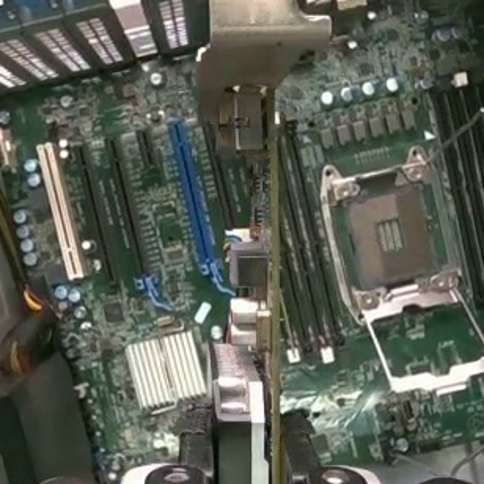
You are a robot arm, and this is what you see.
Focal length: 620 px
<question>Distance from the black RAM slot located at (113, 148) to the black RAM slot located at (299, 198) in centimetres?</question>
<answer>around 12.0 centimeters</answer>
